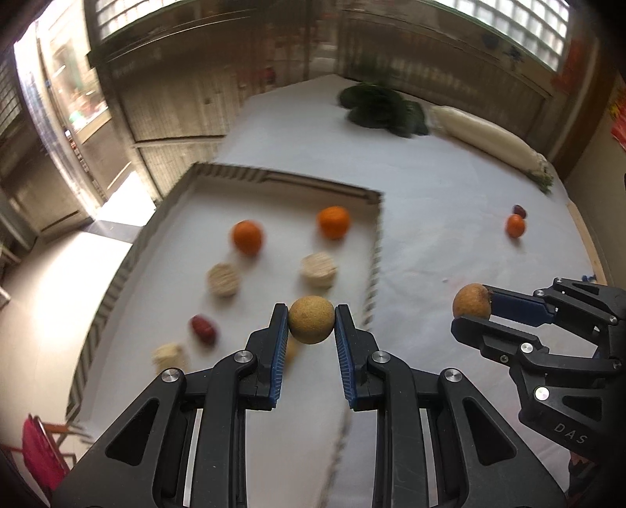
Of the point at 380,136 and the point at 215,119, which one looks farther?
the point at 215,119

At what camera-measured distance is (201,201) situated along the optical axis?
0.261m

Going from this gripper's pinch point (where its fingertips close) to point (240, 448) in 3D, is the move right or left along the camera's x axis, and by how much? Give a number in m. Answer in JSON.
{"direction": "left", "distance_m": 0.018}

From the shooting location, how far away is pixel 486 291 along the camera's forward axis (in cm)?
11.5

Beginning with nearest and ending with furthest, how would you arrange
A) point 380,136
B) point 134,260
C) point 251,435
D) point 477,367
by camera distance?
point 251,435, point 477,367, point 134,260, point 380,136

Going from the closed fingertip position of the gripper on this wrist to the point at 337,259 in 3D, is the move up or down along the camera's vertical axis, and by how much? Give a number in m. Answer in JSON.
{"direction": "up", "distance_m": 0.031}

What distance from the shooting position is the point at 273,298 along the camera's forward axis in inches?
8.05

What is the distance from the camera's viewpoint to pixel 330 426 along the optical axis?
14.8cm

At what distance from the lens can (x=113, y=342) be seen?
166mm

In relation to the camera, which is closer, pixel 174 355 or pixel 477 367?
pixel 174 355

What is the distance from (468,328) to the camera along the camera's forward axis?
0.106 m

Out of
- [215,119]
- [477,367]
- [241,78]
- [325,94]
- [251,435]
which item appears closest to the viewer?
[251,435]

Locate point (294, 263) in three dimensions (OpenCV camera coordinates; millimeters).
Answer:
(-14, 8, 223)

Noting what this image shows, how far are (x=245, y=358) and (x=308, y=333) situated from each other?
38 millimetres

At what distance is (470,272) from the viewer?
0.225 meters

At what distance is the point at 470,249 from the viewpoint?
0.242m

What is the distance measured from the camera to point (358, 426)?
14.9cm

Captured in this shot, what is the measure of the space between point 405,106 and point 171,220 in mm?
397

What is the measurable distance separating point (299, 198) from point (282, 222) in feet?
0.119

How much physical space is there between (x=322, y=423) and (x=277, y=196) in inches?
9.03

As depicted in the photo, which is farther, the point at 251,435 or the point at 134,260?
the point at 134,260

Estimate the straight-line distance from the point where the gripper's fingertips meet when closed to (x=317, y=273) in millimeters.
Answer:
73

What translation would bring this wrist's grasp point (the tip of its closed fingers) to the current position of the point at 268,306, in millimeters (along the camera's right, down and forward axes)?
(-35, 9, 70)

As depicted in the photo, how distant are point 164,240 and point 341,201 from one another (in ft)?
0.651

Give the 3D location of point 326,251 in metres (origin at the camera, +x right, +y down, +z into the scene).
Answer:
(0.016, -0.004, 0.231)

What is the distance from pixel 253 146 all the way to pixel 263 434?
1.168 ft

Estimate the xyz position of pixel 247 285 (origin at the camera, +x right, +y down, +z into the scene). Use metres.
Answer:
(-0.056, 0.027, 0.210)
